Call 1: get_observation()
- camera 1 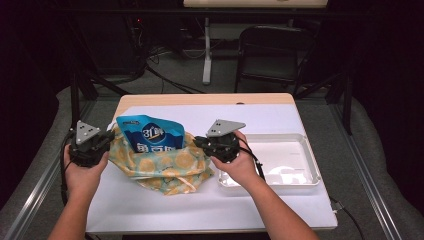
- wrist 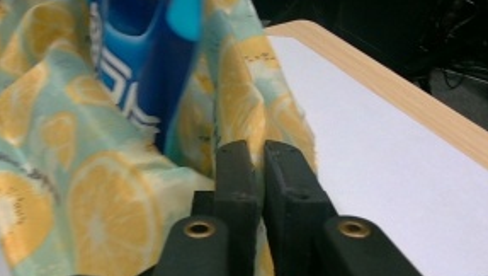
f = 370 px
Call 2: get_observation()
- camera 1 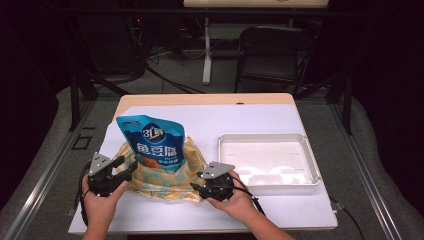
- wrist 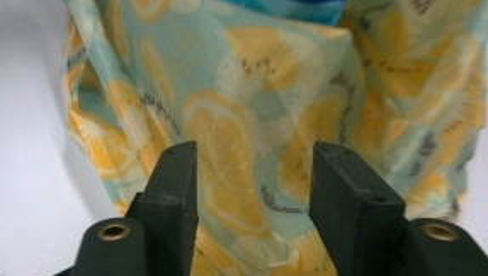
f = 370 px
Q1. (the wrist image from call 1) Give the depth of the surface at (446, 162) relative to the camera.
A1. 38.4 centimetres

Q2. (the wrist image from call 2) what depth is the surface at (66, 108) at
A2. 19.6 centimetres

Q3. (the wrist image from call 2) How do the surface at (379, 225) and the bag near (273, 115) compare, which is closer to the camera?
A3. The surface at (379, 225)

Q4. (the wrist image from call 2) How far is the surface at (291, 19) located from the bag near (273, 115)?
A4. 3.7 centimetres

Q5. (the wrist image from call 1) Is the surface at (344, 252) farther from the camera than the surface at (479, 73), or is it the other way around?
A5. The surface at (479, 73)

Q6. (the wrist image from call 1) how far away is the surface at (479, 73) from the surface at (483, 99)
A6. 18.1 centimetres

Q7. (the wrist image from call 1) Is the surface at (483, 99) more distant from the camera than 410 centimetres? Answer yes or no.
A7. No

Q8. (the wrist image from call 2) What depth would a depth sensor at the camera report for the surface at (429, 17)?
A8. 13.1 centimetres

